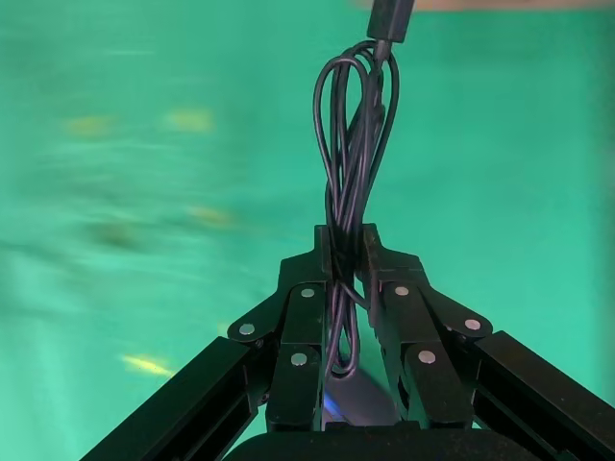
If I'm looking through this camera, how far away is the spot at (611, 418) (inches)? 2.9
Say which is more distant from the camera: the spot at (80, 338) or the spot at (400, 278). spot at (80, 338)
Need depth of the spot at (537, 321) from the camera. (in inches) 14.3
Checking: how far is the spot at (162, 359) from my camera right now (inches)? 10.7
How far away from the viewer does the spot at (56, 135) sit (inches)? 9.5
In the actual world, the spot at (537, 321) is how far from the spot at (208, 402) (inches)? 14.3
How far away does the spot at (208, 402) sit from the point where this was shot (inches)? 3.2
